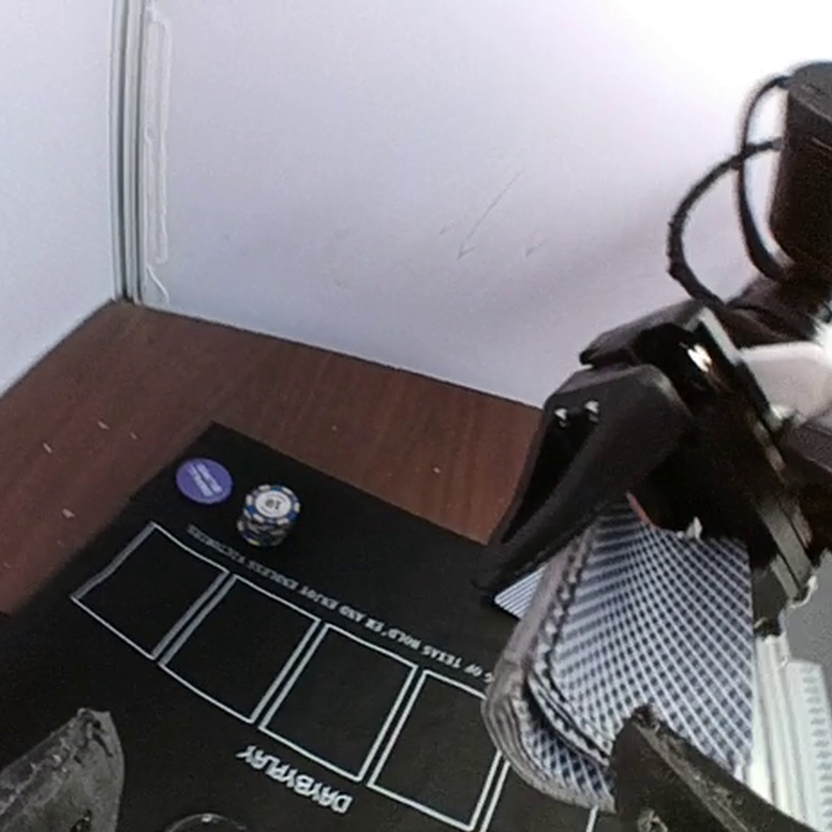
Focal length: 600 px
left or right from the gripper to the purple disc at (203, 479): left
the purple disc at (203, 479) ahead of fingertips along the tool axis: 0.37 m
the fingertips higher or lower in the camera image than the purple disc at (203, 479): lower
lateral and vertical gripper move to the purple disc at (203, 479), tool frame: 0.14 m left, 0.14 m down
